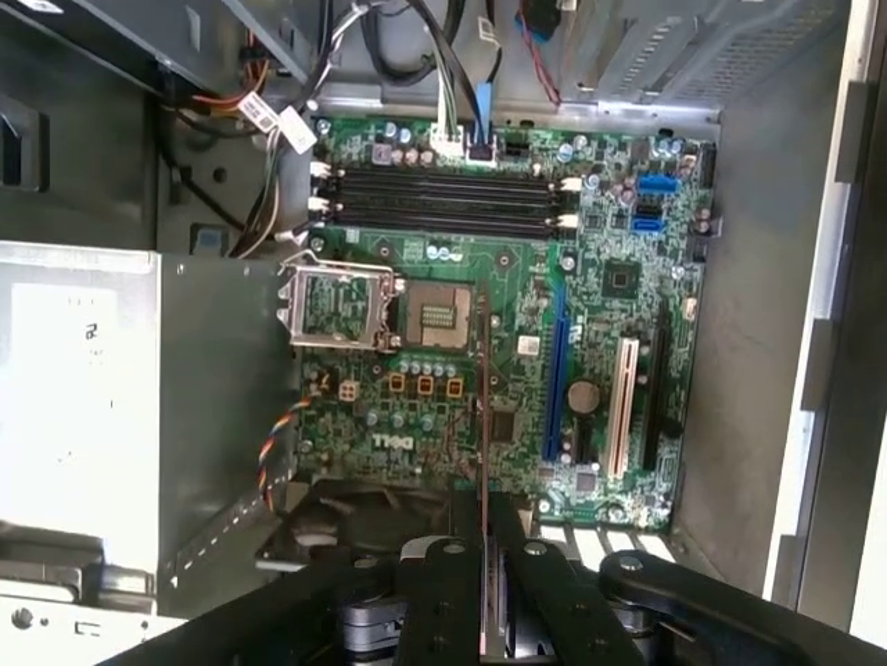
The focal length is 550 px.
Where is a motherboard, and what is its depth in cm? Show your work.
Position in the image: (501, 292)
Opposite edges: (292, 277), (694, 340)
Size in pixels = sqrt((694 - 292)**2 + (340 - 277)**2) = 407 px
Physical size ~ 24.8 cm
Depth = focal length * physical size / size in pixels = 550 * 24.8 / 407 = 33.5 cm
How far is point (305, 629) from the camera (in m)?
0.094
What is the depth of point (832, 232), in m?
0.181
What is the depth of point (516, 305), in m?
0.343
